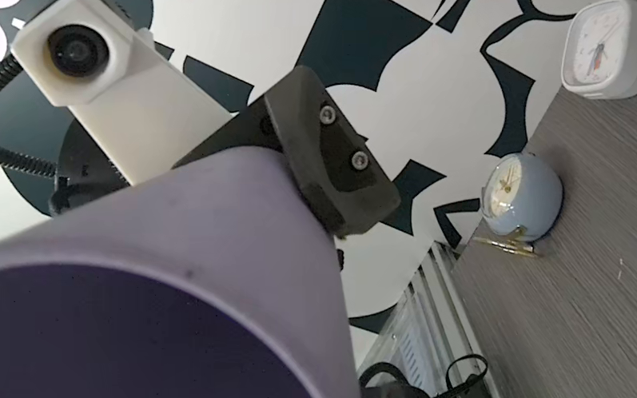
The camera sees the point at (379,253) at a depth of 80 cm.
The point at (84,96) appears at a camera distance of 20 cm.
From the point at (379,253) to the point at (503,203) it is 26 cm.
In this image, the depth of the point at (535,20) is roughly 64 cm.
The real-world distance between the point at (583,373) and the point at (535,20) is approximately 40 cm.
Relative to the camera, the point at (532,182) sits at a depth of 55 cm.
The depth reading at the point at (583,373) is 47 cm.
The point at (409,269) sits 81 cm from the camera.
